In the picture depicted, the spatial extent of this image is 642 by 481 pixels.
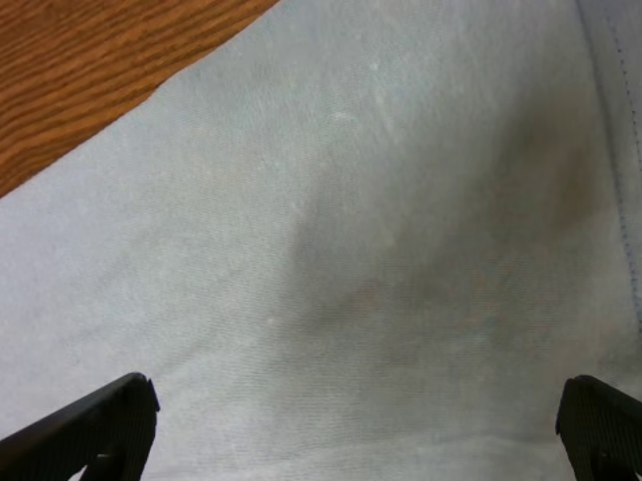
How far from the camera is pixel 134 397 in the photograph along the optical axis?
0.090 metres

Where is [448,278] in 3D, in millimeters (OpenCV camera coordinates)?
(43, 13, 141)

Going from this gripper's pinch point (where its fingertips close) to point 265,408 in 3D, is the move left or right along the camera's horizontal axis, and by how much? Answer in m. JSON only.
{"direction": "left", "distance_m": 0.030}

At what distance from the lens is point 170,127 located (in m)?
0.162

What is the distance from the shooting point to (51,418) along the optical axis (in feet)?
0.242

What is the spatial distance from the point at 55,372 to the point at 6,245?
62 millimetres

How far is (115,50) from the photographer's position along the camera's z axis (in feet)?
0.537

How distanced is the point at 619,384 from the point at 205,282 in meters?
0.150

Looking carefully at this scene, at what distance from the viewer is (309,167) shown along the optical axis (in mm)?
148

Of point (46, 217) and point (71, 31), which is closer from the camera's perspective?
point (71, 31)

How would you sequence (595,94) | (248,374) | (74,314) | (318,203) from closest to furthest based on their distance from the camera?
(595,94) < (318,203) < (248,374) < (74,314)

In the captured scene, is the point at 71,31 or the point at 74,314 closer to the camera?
the point at 71,31

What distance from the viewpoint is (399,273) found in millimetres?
147

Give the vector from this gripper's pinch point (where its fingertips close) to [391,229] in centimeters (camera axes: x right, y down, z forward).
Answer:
(1.6, -3.8, 4.9)

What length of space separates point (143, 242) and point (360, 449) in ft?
0.387

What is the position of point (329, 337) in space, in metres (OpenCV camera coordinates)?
(0.004, 0.036, 0.161)

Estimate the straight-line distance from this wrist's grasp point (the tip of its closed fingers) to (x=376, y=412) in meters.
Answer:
0.075

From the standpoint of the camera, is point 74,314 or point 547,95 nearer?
point 547,95

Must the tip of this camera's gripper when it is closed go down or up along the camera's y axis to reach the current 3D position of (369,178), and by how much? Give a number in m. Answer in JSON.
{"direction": "up", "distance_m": 0.055}

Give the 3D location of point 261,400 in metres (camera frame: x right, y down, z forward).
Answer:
(-0.023, 0.064, 0.177)

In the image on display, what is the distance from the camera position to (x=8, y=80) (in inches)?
7.19

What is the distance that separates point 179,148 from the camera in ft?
0.535

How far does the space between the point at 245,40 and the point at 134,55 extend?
0.045m

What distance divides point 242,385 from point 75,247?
91 millimetres

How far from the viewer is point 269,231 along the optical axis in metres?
0.159

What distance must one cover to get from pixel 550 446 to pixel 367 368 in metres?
0.068

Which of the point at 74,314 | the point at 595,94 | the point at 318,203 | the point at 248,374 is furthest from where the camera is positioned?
the point at 74,314
